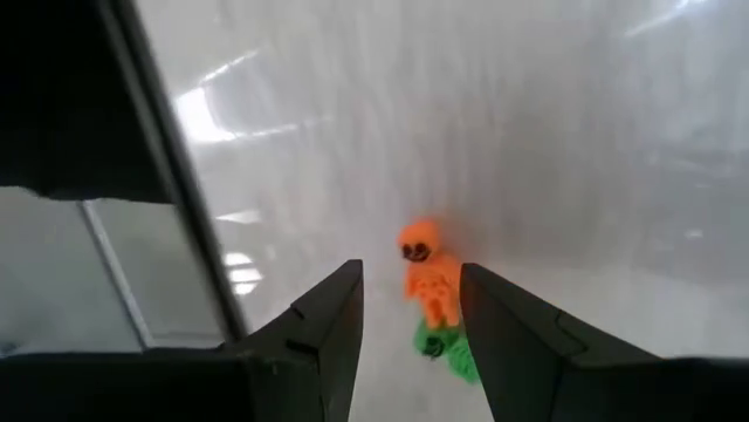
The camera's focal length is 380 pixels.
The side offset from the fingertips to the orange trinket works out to 0.006 meters right.
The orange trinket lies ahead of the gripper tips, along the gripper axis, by 0.010 meters.
